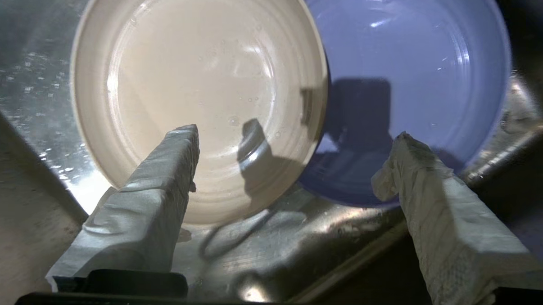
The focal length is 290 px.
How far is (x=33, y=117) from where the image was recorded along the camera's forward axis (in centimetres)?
25.0

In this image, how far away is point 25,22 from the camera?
0.791 ft

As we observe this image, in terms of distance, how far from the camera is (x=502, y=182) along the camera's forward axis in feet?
0.754

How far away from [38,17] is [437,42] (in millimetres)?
328

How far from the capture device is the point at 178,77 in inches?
8.56

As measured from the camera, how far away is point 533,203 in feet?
0.657

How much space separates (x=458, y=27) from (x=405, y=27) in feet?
0.128

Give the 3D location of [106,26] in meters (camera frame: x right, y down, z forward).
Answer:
(-0.119, -0.091, 0.207)

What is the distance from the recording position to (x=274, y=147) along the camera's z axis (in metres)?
0.211

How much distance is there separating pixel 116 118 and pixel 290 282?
0.663ft

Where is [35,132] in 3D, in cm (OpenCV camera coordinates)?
(-20.8, -1.7, 25.1)

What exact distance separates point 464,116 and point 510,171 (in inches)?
2.29

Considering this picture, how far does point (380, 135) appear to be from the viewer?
0.240 meters

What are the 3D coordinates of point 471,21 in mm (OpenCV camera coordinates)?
(151, -99, 220)

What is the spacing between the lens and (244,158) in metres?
0.220

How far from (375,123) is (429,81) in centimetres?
5.4

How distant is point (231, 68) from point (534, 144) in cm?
25.1

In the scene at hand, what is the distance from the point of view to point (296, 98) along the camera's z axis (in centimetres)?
19.9
